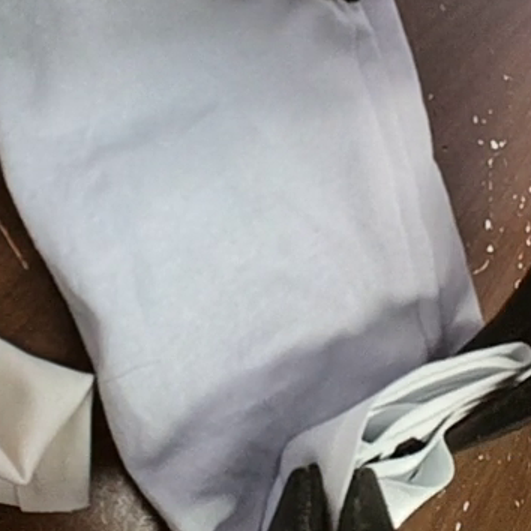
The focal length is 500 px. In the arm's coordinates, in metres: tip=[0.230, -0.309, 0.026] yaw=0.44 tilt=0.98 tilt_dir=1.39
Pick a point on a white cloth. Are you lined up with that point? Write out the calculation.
White cloth: at (8, 441)
Where the gripper would land if it went straight down: (285, 476)
Error right in the image: about -0.062 m
Error up in the image: about 0.010 m
Image right, in the arm's axes = (cos(yaw), sin(yaw)) = (cos(0.44), sin(0.44)) = (0.905, 0.426)
Image up, in the arm's axes = (-sin(yaw), cos(yaw)) = (-0.426, 0.905)
Move = error right * image right + error up * image up = -0.062 * (0.905, 0.426) + 0.010 * (-0.426, 0.905) = (-0.060, -0.017) m
New position = tip + move = (0.230, -0.309) + (-0.060, -0.017) = (0.170, -0.326) m
Length of the move = sqrt((-0.060)^2 + (-0.017)^2) = 0.062 m
Lined up (within 0.02 m)? 0.062 >= 0.02, so no
